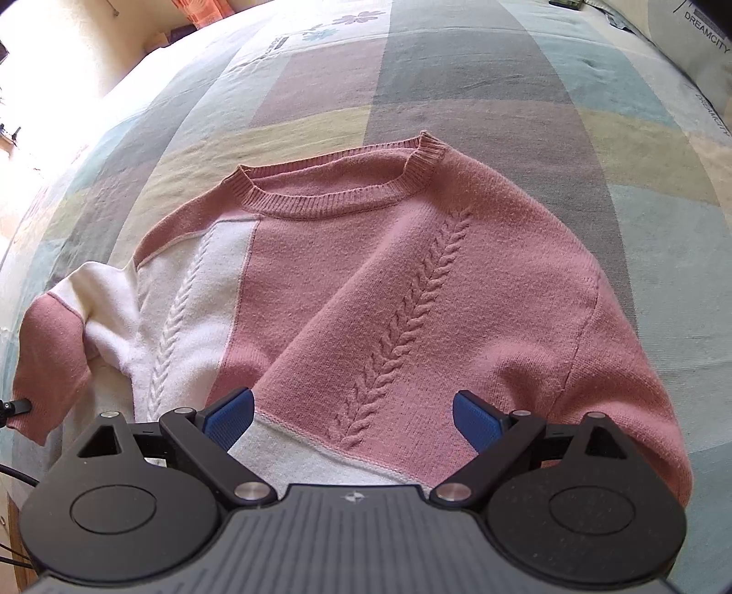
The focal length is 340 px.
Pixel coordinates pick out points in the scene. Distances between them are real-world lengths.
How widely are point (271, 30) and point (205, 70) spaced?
0.625 ft

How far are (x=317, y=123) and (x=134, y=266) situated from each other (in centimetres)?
27.9

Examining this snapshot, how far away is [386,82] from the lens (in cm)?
36.3

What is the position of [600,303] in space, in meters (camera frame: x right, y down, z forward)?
(0.141, -0.007, 0.159)

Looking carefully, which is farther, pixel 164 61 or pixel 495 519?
pixel 164 61

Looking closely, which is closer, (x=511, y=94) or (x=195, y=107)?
(x=511, y=94)

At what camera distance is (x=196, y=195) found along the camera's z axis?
1.214 ft

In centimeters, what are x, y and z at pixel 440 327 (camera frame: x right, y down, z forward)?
(5.6, 0.8, 22.0)

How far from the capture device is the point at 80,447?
61mm

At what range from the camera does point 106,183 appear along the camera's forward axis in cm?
48.4

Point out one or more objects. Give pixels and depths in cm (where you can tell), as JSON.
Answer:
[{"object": "bed", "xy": [503, 82], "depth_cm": 31.6}, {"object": "sleeve", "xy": [50, 357]}]

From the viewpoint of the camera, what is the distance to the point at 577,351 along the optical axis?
156 millimetres

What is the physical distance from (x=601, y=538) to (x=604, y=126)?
407 mm

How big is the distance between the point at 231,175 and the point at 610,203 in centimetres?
38.3

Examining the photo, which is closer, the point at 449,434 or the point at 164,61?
the point at 449,434

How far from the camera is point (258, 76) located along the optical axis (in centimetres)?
46.7

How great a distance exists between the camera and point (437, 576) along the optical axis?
0.122ft

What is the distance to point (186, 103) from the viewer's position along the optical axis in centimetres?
51.5
